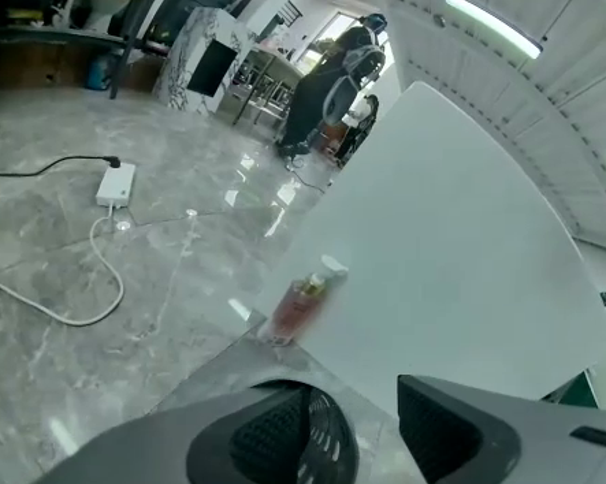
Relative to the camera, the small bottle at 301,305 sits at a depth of 36.8 cm.
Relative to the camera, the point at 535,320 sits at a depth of 20.5 cm.
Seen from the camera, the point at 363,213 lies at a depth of 33.4 cm.
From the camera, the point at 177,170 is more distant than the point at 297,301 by 45.3 cm.
